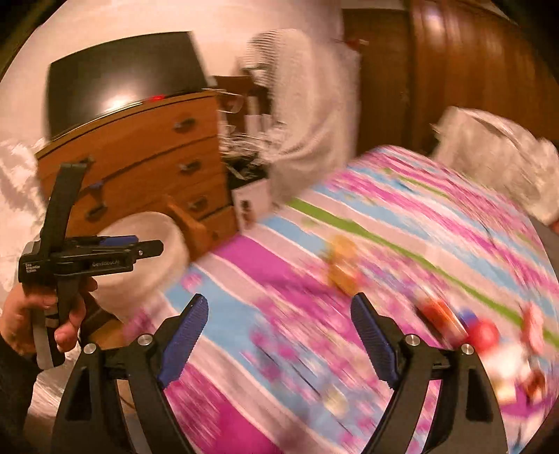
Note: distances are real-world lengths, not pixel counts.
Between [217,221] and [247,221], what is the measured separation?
0.640ft

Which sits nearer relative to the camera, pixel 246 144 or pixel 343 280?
pixel 343 280

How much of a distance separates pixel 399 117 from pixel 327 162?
4.559 ft

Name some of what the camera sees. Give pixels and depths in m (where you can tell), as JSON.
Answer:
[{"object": "white bag", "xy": [496, 154]}, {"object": "gold-brown wrapper", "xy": [344, 264], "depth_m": 0.300}, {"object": "dark screen", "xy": [119, 80]}, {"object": "white round bin", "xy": [157, 279], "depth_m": 0.317}]

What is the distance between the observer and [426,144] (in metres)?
1.444

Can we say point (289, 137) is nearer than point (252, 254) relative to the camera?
No

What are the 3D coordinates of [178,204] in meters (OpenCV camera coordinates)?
(-0.431, -0.148, 0.832)

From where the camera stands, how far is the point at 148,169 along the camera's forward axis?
0.664 metres

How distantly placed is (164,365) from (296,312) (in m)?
0.219

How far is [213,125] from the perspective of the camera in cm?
79.6

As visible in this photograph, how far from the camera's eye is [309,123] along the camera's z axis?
1.170m

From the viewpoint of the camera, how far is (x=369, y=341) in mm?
84

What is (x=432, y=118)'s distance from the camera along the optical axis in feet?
4.201

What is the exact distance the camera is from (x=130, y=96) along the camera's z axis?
0.627 meters

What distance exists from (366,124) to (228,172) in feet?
6.459

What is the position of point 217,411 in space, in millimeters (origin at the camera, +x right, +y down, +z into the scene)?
(-66, 183, 166)

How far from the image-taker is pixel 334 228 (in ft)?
1.388

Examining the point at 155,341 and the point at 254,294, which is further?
the point at 254,294
